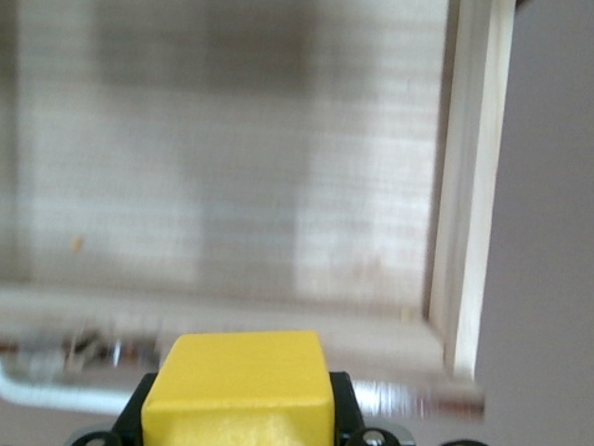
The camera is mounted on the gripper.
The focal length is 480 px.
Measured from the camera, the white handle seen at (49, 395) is twenty-five centimetres away.
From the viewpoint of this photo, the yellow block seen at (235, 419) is twelve centimetres away.
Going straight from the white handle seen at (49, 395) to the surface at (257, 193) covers sixteen centimetres.
